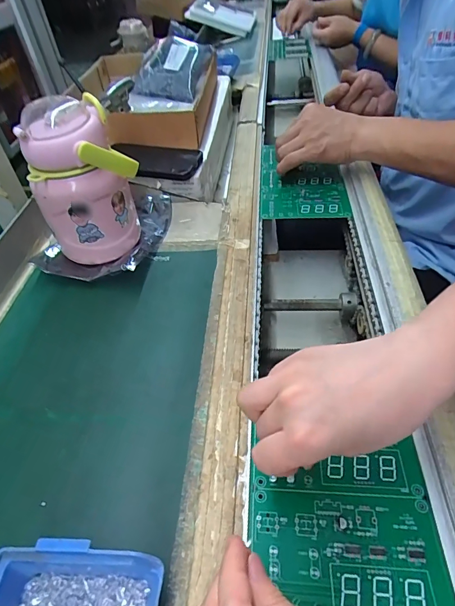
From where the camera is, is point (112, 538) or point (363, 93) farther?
point (363, 93)

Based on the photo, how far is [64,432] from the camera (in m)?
0.315

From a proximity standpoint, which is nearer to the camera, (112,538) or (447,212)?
(112,538)

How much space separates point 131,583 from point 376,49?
3.690 ft

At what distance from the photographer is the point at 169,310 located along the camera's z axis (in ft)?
1.303

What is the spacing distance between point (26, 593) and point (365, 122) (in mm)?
597

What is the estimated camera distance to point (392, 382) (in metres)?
0.217

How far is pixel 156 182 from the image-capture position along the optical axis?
52.7cm

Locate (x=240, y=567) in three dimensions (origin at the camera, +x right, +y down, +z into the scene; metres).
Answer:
(0.007, 0.135, 0.191)

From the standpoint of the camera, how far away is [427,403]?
219mm

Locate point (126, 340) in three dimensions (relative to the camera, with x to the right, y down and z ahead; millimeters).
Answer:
(-102, 38, 376)

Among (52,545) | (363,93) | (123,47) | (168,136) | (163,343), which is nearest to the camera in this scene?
(52,545)

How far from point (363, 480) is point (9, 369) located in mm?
326

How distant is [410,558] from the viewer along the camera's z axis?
0.799 feet

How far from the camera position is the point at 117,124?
53.2cm

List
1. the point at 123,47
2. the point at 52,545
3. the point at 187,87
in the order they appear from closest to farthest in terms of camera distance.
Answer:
the point at 52,545 < the point at 187,87 < the point at 123,47

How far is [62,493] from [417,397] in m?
0.258

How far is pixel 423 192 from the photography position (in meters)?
0.613

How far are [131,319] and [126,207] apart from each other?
0.138 m

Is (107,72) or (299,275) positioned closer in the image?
(299,275)

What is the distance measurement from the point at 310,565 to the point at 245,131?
0.651m

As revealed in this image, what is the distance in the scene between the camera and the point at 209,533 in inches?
9.93

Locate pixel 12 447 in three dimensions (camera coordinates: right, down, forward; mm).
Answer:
(-176, 118, 306)
